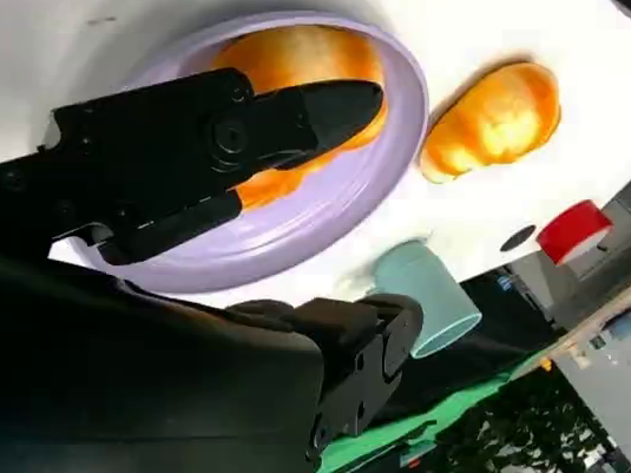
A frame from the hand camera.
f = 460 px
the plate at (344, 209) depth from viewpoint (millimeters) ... 325
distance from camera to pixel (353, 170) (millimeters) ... 304
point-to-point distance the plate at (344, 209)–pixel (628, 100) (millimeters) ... 324
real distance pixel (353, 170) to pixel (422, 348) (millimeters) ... 234
